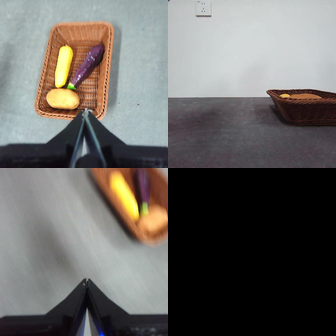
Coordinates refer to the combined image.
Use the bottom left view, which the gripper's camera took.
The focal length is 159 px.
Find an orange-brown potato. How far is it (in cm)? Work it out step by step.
Pixel: (154, 220)
Edges: (147, 214), (163, 229)
Size in the image = √((163 - 147)² + (229 - 214)²) = 22 px
Actual size ≈ 5.9 cm
Distance = focal length · actual size / size in the image = 159 · 5.9 / 22 = 42.6 cm
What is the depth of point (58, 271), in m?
0.379
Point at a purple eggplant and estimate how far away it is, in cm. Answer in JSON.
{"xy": [142, 187], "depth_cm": 46.4}
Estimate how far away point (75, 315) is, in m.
0.079
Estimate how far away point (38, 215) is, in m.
0.438
